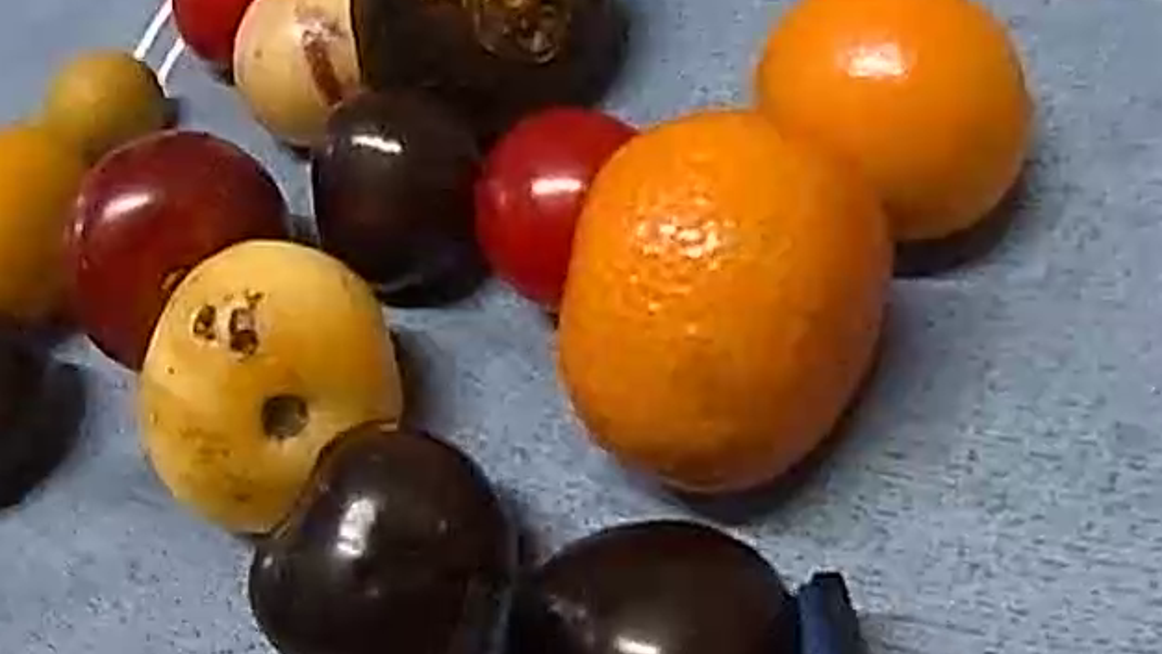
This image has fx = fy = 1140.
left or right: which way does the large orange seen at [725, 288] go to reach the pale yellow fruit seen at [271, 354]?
left
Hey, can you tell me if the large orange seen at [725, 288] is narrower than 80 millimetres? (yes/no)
Yes.
